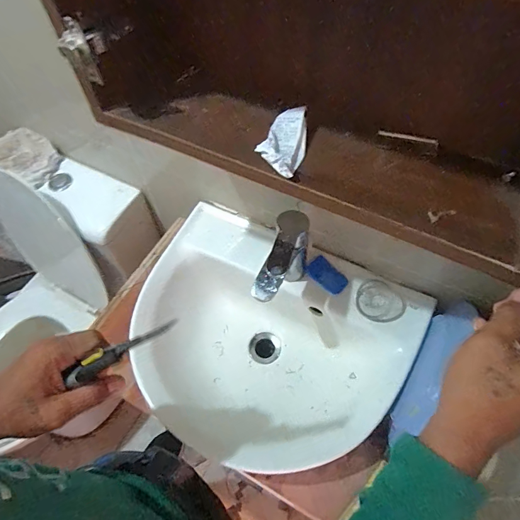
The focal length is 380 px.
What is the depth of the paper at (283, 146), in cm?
40.2
